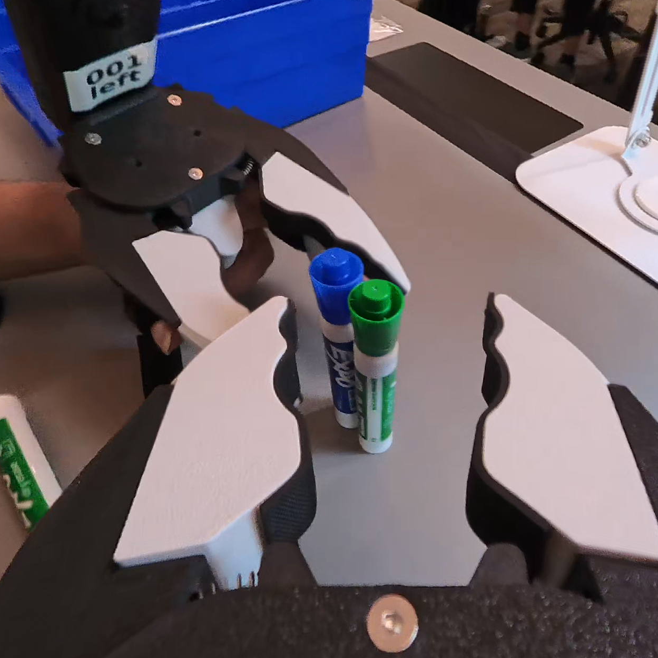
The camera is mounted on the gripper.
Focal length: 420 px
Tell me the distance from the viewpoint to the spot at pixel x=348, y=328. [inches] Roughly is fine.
6
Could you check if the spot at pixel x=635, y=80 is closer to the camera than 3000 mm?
yep
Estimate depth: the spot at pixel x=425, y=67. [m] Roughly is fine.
0.49
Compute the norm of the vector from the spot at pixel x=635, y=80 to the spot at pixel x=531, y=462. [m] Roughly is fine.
2.11
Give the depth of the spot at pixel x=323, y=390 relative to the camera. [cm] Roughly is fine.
25
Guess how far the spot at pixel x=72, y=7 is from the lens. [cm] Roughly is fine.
14
